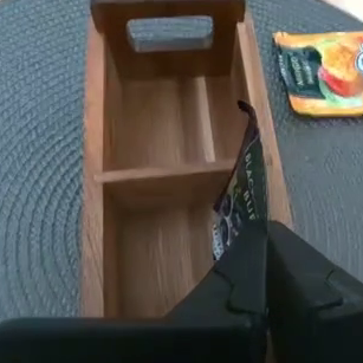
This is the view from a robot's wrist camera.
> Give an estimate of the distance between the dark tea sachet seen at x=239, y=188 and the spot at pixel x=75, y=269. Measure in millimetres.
About 99 mm, straight-line.
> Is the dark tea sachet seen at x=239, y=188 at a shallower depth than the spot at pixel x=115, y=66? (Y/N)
Y
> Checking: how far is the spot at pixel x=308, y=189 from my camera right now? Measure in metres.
Close to 0.198 m.
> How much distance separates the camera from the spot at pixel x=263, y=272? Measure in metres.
0.072 m, roughly.
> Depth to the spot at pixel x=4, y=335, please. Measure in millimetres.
Depth: 37 mm.
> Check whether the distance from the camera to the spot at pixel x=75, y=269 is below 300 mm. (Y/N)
Y
